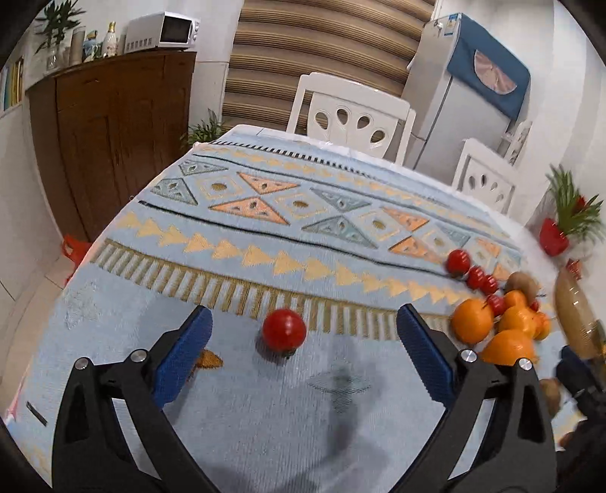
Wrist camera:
The distance from the spot at [344, 56] to the lone cherry tomato located at [284, 329] is 178.7 centimeters.
Measured from the camera, the spot at [240, 349] is 13.6 centimeters away.
For the spot at [321, 167] versus the lone cherry tomato located at [284, 329], closer to the camera is the lone cherry tomato located at [284, 329].
In this photo, of the tablecloth located at [264, 417] and the spot at [492, 220], the more distant one is the spot at [492, 220].
